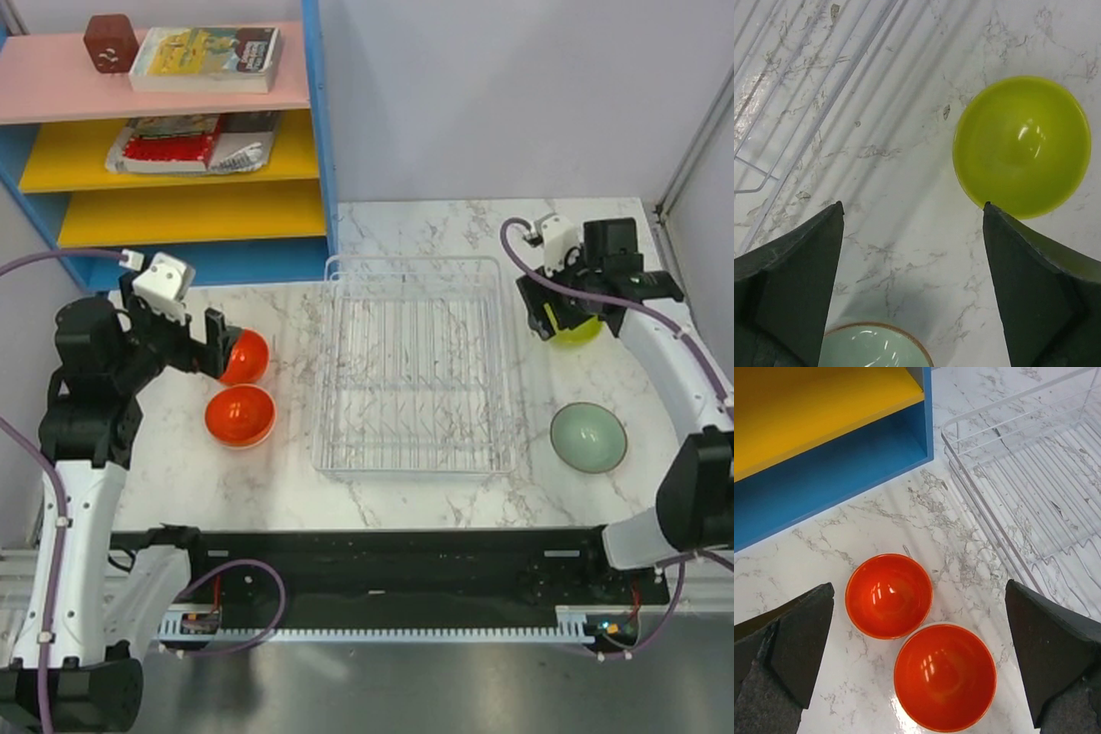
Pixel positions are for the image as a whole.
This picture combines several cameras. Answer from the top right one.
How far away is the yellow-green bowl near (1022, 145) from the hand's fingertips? ~180 mm
